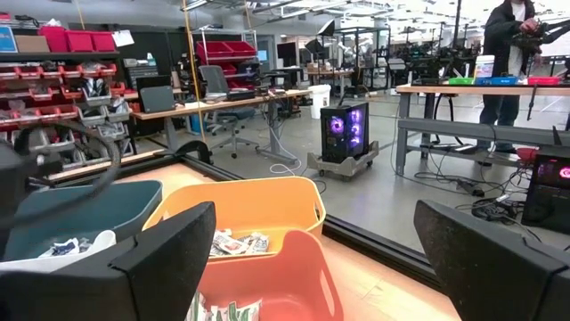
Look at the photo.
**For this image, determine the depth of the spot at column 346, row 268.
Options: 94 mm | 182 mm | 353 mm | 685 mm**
353 mm

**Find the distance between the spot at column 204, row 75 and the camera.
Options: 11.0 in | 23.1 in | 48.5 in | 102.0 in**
102.0 in

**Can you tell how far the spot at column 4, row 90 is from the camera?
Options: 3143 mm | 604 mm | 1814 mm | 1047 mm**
1814 mm

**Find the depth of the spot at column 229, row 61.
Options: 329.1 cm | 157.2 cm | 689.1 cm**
329.1 cm

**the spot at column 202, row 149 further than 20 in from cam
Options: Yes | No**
Yes

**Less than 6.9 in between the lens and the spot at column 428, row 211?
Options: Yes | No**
Yes

